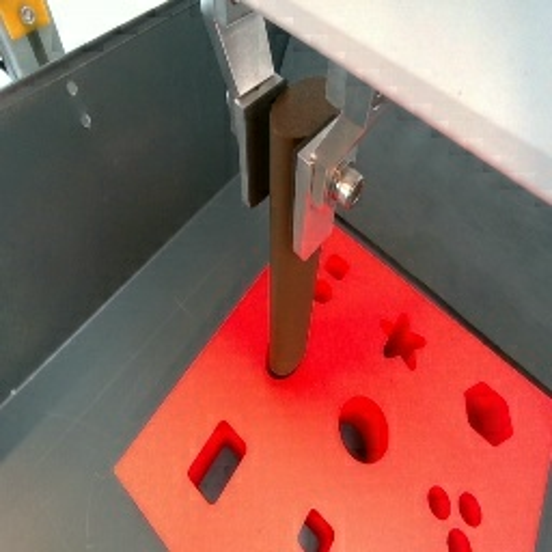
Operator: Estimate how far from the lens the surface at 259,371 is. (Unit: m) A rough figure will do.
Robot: That's 0.25 m.
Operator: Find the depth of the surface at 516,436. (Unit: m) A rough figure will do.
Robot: Somewhere near 0.24 m.
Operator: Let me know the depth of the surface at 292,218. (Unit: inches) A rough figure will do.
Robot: That's 6 in.
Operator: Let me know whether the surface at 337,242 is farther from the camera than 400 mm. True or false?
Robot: False
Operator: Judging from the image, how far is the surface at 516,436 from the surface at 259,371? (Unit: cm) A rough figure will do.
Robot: The distance is about 19 cm.
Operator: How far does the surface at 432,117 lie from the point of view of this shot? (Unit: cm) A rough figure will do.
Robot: I'd say 7 cm.
